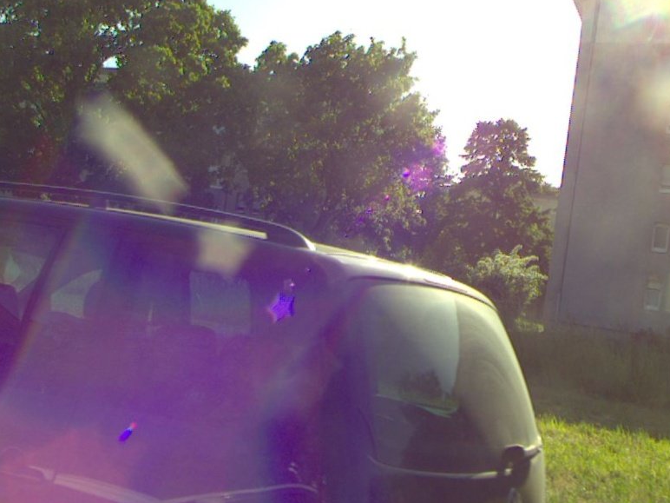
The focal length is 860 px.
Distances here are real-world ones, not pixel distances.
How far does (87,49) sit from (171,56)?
11.1 feet

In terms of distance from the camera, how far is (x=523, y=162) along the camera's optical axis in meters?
52.2

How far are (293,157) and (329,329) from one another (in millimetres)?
41320

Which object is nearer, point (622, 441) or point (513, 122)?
point (622, 441)

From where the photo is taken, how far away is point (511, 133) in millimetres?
52585

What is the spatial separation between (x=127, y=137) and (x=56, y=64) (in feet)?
14.0

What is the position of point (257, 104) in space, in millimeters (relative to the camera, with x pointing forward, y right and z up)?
(41545, -3786, 6841)

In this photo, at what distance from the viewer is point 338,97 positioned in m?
42.7

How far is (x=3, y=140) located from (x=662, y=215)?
96.0 ft

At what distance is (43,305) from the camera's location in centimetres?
237

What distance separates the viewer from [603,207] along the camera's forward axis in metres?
41.0

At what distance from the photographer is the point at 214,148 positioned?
39.3 meters

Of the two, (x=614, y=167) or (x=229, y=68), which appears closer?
(x=614, y=167)

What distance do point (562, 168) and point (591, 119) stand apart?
2.60 meters

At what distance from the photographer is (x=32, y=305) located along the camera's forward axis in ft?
7.83

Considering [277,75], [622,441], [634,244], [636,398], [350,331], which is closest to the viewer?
[350,331]

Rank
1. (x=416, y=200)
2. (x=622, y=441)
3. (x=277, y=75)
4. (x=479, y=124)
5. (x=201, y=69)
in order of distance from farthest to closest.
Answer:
(x=416, y=200)
(x=479, y=124)
(x=277, y=75)
(x=201, y=69)
(x=622, y=441)

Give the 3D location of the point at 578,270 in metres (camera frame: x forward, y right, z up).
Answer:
(41.24, 11.63, -0.86)

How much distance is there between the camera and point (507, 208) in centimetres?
5190

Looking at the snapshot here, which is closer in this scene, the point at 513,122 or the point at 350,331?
the point at 350,331

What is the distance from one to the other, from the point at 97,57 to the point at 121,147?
3892 mm

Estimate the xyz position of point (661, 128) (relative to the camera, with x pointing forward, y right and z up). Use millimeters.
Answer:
(40283, 15211, 5531)

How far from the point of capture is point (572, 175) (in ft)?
137
